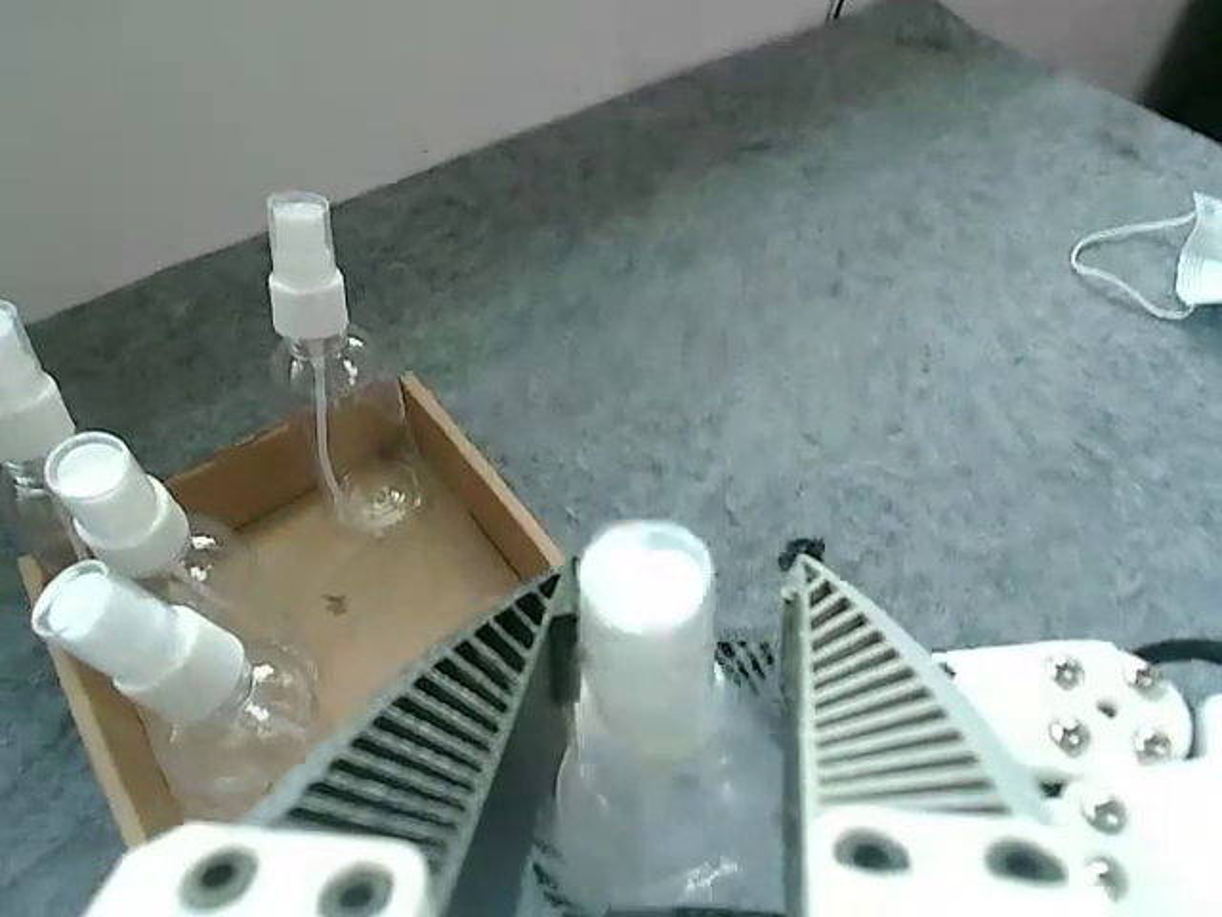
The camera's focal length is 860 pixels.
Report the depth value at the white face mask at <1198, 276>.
The white face mask at <1198, 276> sits about 452 mm away.

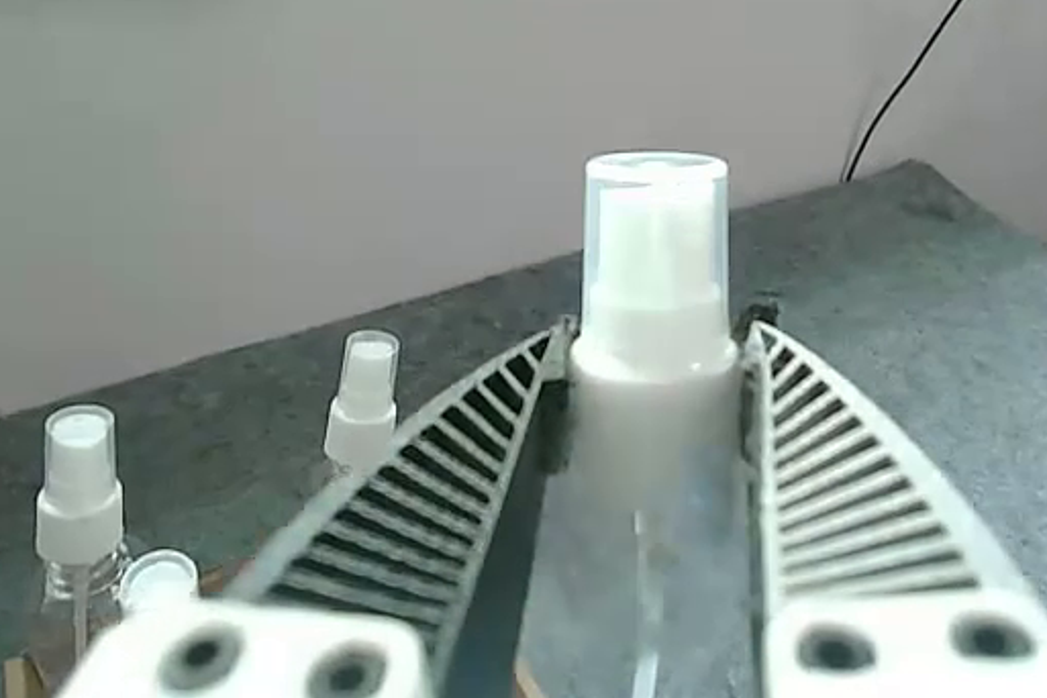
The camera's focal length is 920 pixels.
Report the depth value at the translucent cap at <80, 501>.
The translucent cap at <80, 501> sits about 262 mm away.

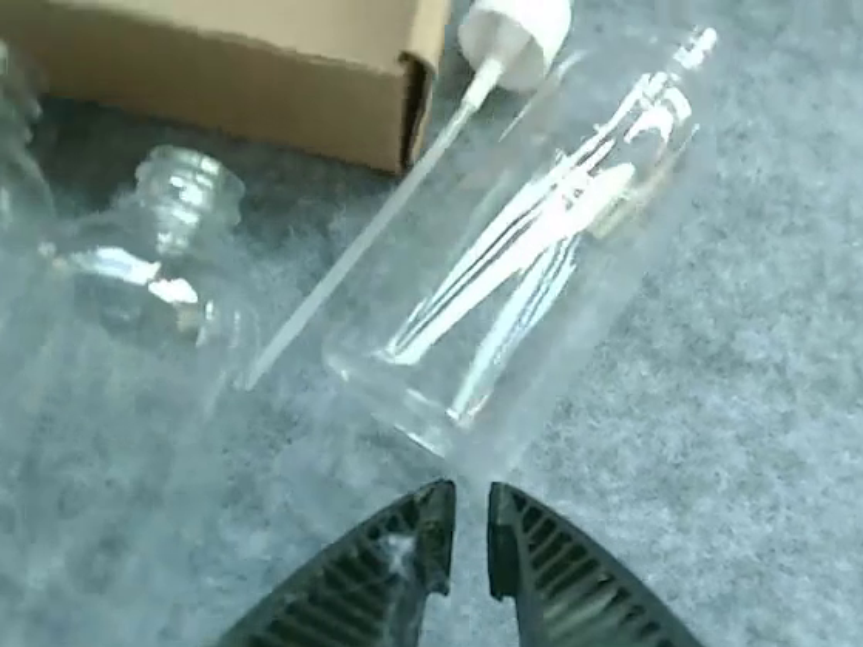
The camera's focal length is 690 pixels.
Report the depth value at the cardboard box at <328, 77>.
The cardboard box at <328, 77> sits about 127 mm away.

